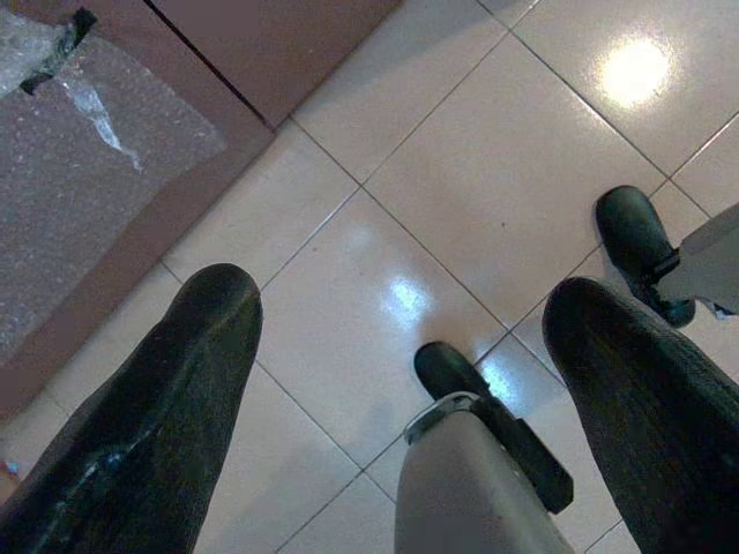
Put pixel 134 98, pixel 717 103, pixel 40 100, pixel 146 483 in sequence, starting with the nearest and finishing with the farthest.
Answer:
pixel 146 483
pixel 40 100
pixel 134 98
pixel 717 103

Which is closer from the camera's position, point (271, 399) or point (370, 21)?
point (370, 21)

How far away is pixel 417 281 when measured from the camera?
0.661 metres

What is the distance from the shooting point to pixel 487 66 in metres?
0.632

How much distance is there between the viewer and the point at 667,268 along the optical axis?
22.65 inches

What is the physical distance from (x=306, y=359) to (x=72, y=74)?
47.5 cm

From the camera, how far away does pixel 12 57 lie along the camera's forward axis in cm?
25.8

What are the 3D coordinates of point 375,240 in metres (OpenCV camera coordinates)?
(0.007, -0.053, 0.664)

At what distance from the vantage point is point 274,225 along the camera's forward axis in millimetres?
679

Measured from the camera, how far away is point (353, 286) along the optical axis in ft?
2.204

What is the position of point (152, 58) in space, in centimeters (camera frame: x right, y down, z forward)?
(-17.5, -17.6, 36.8)

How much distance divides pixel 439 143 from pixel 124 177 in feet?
1.331

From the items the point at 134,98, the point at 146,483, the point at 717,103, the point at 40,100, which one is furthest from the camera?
the point at 717,103

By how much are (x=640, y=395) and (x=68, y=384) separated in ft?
2.832

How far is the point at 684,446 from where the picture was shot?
0.204 ft

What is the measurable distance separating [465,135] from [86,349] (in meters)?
0.666

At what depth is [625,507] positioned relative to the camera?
0.077 m

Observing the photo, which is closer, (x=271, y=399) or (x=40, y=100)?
(x=40, y=100)

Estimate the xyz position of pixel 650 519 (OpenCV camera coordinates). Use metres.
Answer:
(0.043, 0.037, 0.070)

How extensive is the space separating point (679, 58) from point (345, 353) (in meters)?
0.604

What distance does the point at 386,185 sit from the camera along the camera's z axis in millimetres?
657

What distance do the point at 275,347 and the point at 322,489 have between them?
0.742 ft
